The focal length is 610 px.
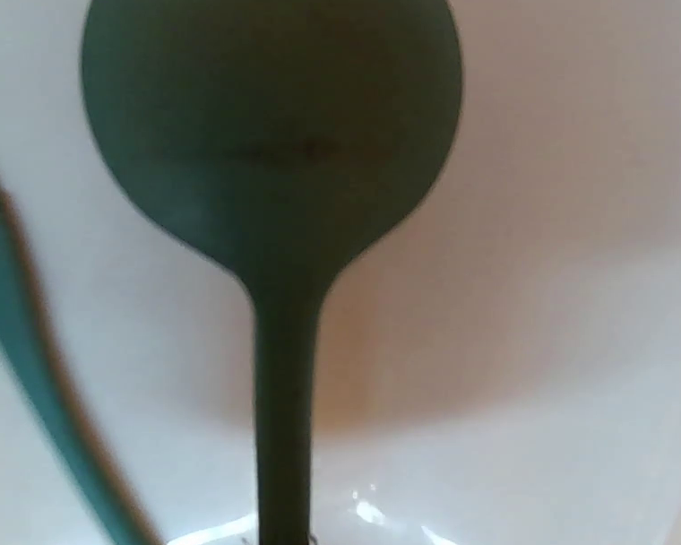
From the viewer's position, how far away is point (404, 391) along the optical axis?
111mm

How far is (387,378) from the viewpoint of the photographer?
110 millimetres

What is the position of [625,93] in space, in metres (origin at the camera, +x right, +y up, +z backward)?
(0.054, 0.032, -0.099)

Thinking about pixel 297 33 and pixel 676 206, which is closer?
pixel 297 33

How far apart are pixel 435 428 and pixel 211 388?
43 millimetres

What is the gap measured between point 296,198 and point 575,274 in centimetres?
6.3

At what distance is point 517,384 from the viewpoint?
0.113m

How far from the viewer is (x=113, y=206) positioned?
97 mm

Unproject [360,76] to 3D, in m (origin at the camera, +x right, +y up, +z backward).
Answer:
(0.003, 0.022, -0.067)

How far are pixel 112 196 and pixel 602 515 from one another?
0.420 ft

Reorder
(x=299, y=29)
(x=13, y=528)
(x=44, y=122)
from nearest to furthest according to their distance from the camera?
1. (x=299, y=29)
2. (x=44, y=122)
3. (x=13, y=528)

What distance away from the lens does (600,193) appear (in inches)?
4.09

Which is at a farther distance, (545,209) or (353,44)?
(545,209)

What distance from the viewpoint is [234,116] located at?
0.067m

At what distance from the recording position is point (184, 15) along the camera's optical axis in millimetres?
64

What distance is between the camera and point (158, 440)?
10.9 centimetres

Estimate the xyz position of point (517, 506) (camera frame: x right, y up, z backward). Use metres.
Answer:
(0.040, -0.051, -0.121)

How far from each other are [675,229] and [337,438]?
79 millimetres

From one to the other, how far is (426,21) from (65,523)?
0.392 ft

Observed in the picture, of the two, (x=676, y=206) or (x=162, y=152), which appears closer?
(x=162, y=152)

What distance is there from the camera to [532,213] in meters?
0.104

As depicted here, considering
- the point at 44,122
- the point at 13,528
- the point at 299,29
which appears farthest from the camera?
the point at 13,528

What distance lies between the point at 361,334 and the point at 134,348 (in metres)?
0.041
